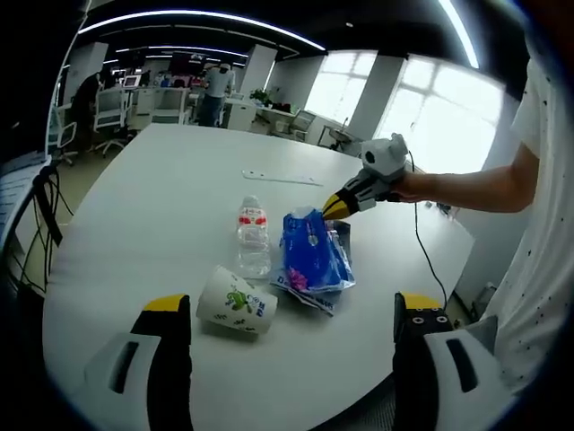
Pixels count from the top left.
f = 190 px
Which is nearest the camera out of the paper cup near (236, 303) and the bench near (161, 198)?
paper cup
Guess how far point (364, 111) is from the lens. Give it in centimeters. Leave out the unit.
280.0
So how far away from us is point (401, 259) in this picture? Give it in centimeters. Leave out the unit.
45.7
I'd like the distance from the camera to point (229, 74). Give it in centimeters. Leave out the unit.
201.1
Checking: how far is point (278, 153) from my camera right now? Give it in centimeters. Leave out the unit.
84.0
